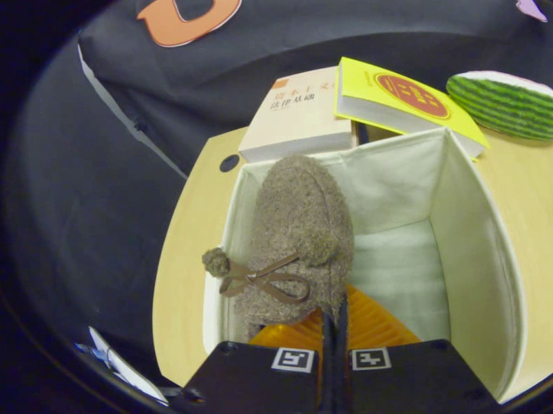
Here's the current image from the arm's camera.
distance from the green striped watermelon-slice plush near (509, 106) to the red round emblem near (399, 100) (cm): 21.9
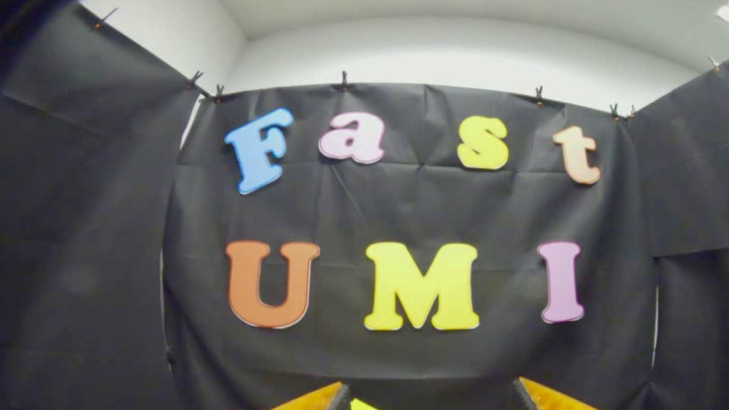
distance from the spot at pixel (696, 349) to the spot at pixel (316, 382) (cm): 130.9
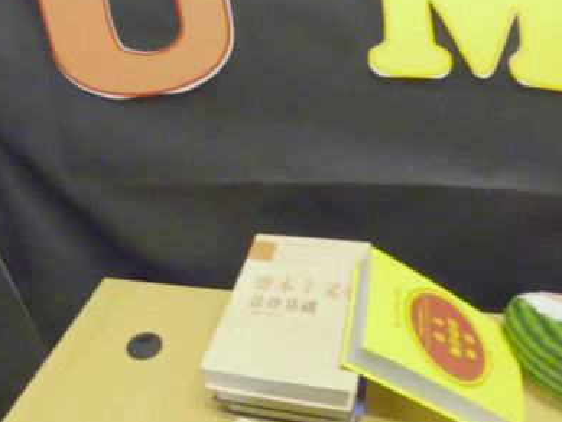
distance from the spot at pixel (7, 107) to the wooden table near (96, 401) (cm): 56.4
